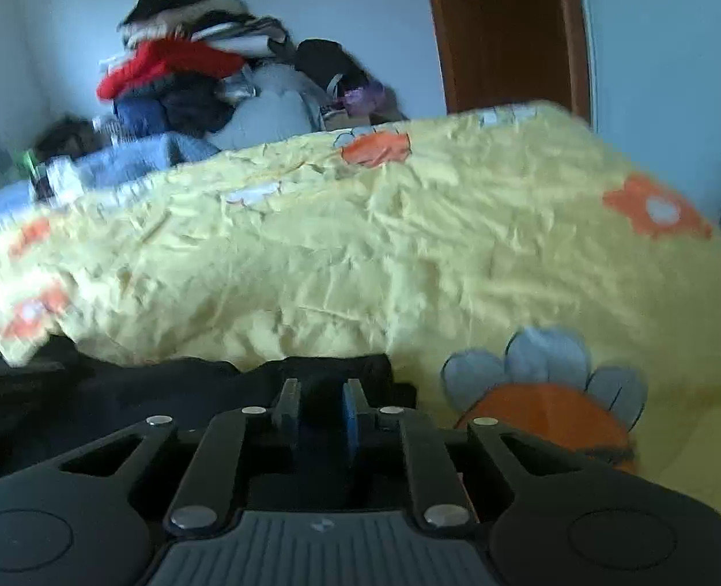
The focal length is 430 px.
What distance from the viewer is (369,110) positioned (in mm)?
2043

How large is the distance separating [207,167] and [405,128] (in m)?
0.30

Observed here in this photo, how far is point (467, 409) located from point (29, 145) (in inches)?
124.13

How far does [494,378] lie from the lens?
0.663 feet

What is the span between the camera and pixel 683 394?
0.535 ft

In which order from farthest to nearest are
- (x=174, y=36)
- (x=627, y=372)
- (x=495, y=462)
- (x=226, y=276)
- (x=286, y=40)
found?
(x=286, y=40)
(x=174, y=36)
(x=226, y=276)
(x=627, y=372)
(x=495, y=462)

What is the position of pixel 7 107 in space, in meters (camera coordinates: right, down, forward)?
(-2.316, -1.254, 1.950)

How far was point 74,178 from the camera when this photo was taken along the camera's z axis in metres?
0.85

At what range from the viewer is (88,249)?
462 mm

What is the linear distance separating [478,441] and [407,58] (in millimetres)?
2459

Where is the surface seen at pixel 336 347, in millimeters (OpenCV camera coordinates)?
(-13, 31, 245)

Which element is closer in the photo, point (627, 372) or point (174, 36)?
point (627, 372)

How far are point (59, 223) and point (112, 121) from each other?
56.14 inches

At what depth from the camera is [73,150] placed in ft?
7.35

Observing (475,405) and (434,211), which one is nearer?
(475,405)

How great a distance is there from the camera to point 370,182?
1.391 feet

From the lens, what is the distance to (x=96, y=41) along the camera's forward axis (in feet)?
6.73
